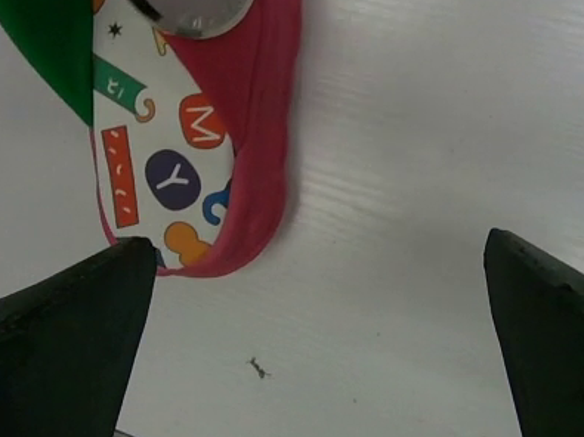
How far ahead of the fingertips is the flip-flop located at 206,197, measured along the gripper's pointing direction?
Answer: 68 mm
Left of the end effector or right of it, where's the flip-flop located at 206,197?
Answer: Left
